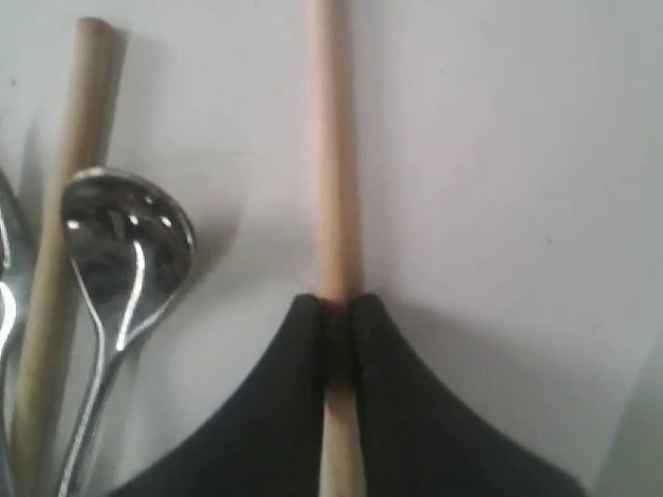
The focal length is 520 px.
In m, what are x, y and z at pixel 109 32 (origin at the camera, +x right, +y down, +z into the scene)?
(-0.051, -0.050, 0.119)

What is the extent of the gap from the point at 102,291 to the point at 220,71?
57mm

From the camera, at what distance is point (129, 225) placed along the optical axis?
0.355 ft

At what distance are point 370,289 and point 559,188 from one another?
0.053m

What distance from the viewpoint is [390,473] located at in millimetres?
68

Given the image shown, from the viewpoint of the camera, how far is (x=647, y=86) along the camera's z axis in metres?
0.126

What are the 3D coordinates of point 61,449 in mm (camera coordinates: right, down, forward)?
(-67, 50, 133)

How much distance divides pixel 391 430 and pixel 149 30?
102 mm

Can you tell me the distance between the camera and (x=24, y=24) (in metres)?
0.120

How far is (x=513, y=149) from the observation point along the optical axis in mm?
127

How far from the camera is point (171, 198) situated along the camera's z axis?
0.112 metres

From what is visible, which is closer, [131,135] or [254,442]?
[254,442]

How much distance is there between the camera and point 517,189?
0.128 m

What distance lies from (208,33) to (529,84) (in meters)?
0.077

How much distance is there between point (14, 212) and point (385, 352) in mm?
92

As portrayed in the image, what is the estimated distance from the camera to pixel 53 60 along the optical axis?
120 millimetres

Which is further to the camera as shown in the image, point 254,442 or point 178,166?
point 178,166

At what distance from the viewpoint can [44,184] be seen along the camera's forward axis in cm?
12.4

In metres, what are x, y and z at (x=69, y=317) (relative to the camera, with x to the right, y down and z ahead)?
(-0.062, 0.016, 0.126)

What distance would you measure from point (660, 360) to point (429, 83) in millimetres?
88

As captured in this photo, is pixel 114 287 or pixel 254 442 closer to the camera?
pixel 254 442
